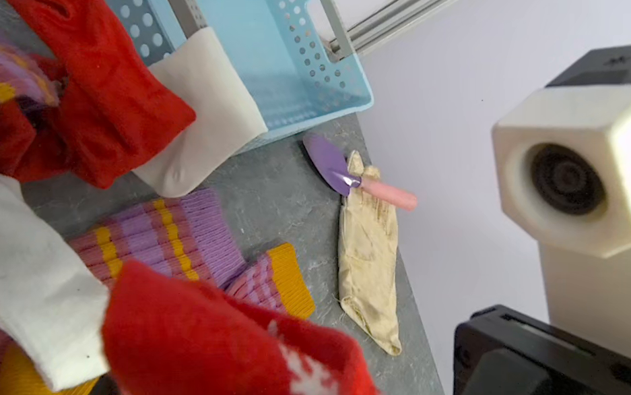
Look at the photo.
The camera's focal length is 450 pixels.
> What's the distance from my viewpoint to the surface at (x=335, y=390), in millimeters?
78 millimeters, roughly.
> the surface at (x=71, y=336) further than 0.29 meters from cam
No.
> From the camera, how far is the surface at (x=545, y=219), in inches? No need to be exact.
The surface at (x=545, y=219) sits about 4 inches away.
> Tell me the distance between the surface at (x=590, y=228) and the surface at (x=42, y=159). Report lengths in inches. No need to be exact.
Roughly 11 inches in a straight line.
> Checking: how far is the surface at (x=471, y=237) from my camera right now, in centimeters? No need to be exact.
Estimated at 70 centimeters.
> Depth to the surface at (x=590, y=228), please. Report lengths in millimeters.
Depth: 84 millimeters.
